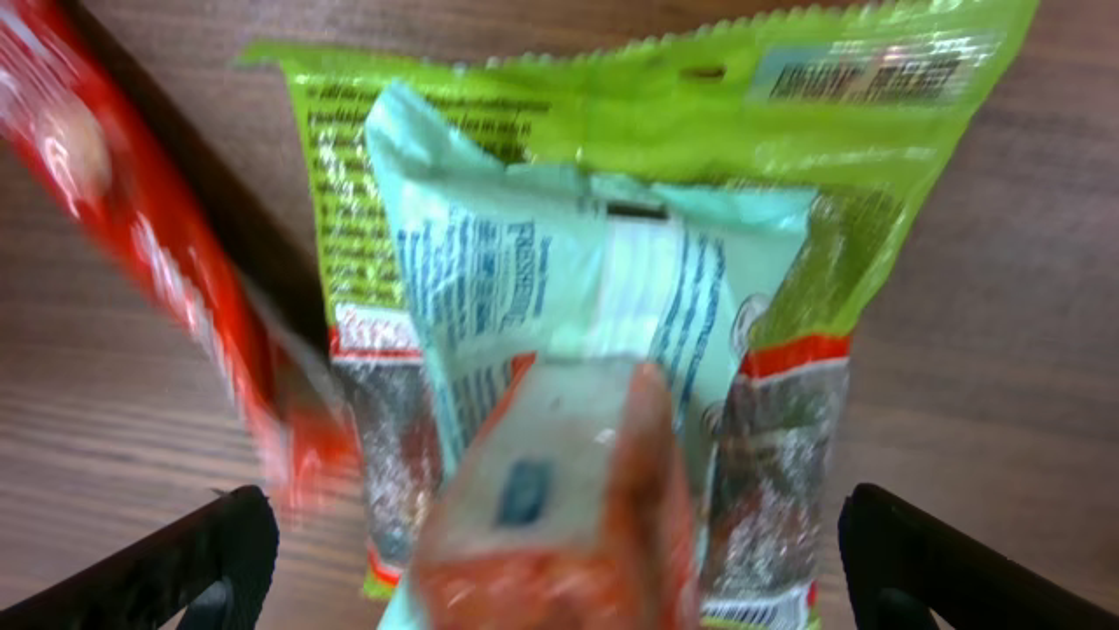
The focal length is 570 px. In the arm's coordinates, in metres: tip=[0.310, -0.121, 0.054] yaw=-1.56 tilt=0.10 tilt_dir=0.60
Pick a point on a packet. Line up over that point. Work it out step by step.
Packet: pixel (76, 132)
Spot straight below the gripper: (572, 352)
Gap right in the picture ≈ -0.114 m
Gap up in the picture ≈ 0.058 m
Picture right, in the arm's axes = (cos(yaw), sin(yaw)) = (cos(-1.56), sin(-1.56)) = (0.011, -1.000)
Picture up, in the arm's axes = (-sin(yaw), cos(yaw)) = (1.000, 0.011)
Move = gap right * picture right + gap up * picture up = -0.114 * (0.011, -1.000) + 0.058 * (1.000, 0.011) = (0.057, 0.115) m
New position = tip + move = (0.310, -0.121) + (0.057, 0.115) = (0.367, -0.006) m
Distance to move = sqrt(0.057^2 + 0.115^2) = 0.128 m
Lined up before the move (within 0.02 m)? 0.128 >= 0.02, so no
